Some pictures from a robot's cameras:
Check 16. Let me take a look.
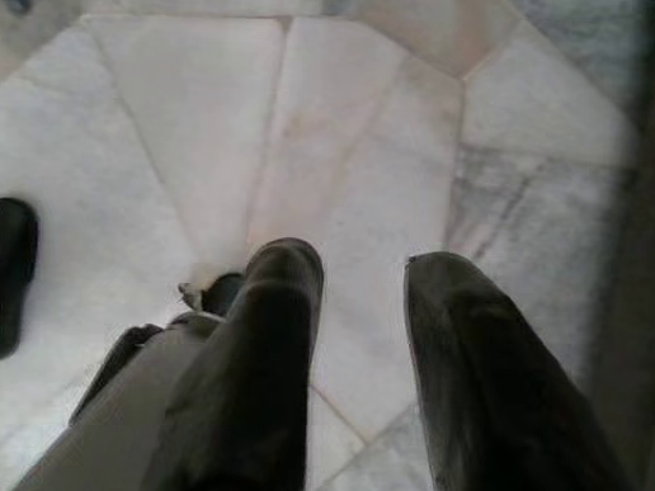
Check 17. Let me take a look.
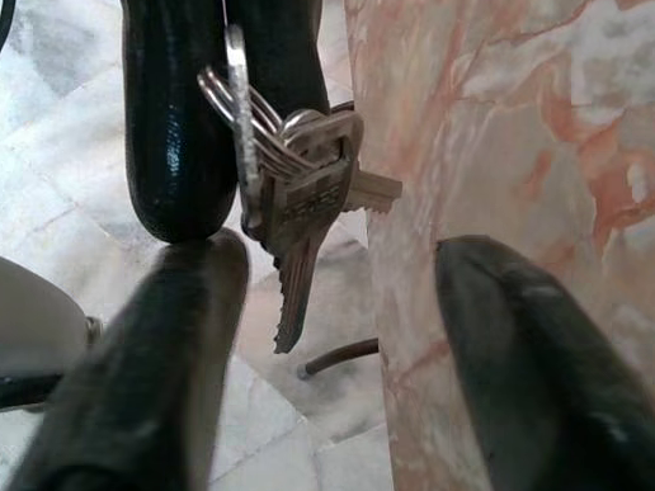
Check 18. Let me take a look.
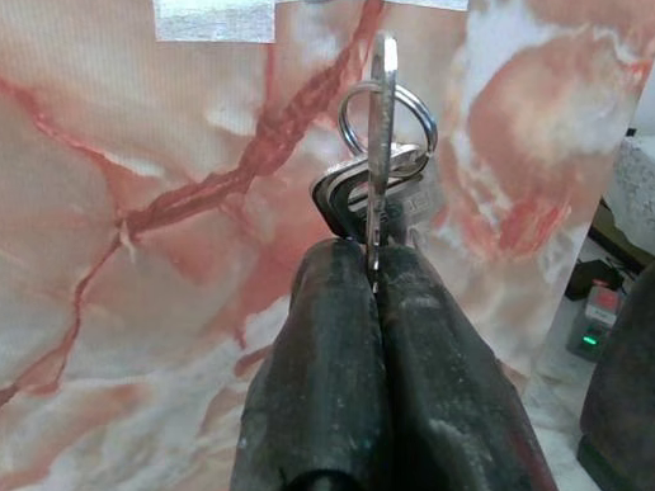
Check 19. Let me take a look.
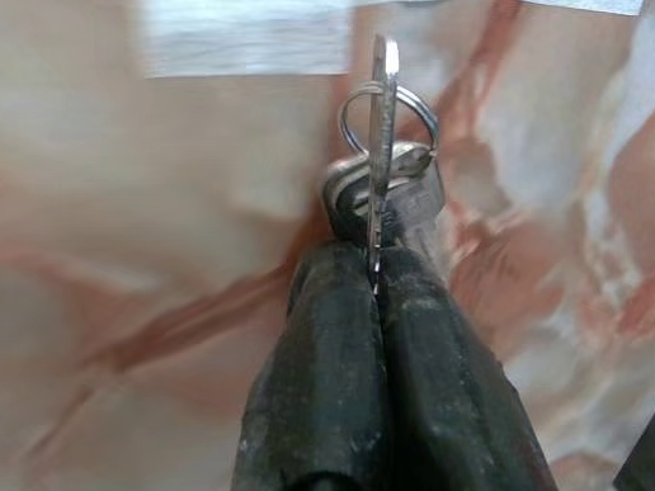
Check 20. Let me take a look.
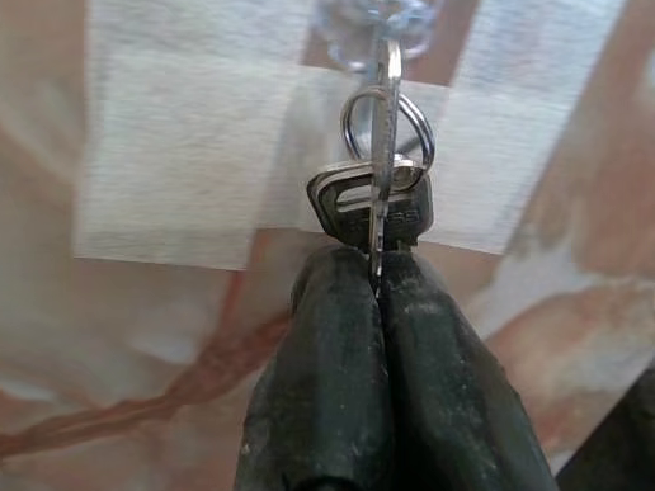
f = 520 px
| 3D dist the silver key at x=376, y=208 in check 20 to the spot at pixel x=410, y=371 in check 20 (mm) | 45 |
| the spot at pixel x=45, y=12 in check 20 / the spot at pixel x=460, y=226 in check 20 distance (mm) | 96 |
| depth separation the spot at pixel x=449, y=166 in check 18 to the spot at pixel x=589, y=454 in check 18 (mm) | 781 |
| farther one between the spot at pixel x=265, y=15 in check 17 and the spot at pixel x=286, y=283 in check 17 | spot at pixel x=286, y=283 in check 17 |
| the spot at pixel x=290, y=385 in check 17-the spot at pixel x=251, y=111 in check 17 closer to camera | spot at pixel x=251, y=111 in check 17 |
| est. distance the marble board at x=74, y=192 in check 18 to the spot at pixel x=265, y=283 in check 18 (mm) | 74 |
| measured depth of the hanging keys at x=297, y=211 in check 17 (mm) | 93 |
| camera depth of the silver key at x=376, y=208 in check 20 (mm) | 101 |
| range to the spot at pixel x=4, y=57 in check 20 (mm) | 77 |
